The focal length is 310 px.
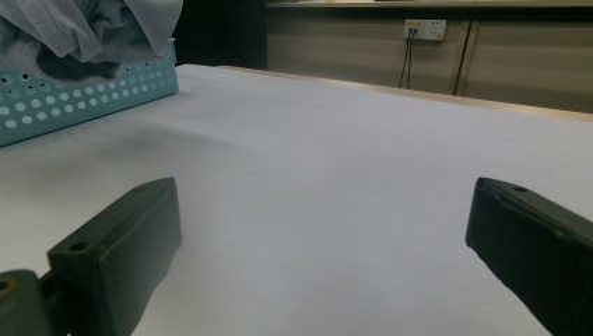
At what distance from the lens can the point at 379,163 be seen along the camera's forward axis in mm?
283

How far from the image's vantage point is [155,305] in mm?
165

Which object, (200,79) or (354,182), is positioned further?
(200,79)

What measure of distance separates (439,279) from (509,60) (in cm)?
142.9

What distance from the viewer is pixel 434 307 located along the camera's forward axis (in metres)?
0.16

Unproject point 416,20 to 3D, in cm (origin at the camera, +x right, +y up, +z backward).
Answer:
(52.5, 64.3, -132.1)

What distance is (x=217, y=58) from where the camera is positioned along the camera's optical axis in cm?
117.5

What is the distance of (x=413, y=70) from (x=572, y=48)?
56.8cm

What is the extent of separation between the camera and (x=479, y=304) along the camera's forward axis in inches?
6.16

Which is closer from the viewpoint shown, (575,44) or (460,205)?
(460,205)

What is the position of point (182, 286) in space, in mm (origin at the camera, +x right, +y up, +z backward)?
(-66, -69, -175)

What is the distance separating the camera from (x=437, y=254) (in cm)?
18.6

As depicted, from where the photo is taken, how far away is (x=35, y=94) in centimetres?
35.1

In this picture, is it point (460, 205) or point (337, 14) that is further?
point (337, 14)

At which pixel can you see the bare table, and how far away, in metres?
(336, 182), 0.258 metres

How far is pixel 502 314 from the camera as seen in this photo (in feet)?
0.49

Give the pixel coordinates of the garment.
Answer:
(91, 27)

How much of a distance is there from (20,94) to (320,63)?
1.47m

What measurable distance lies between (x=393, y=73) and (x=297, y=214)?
144.0cm
